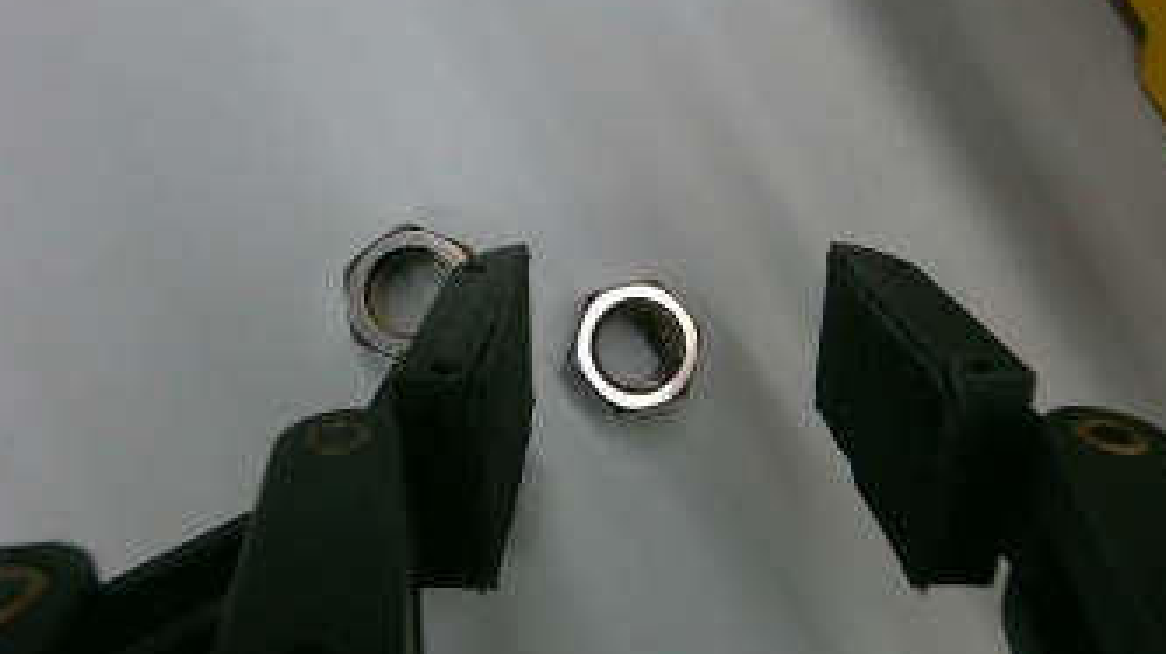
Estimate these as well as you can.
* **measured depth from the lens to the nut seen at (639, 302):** 5.1 inches
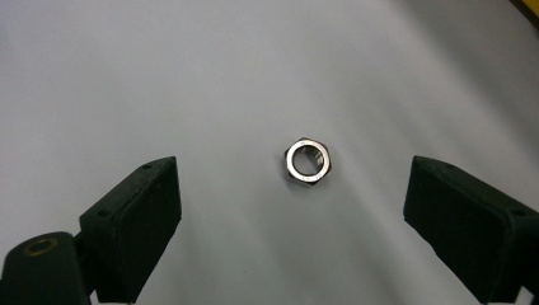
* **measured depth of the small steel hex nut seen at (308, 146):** 5.3 inches
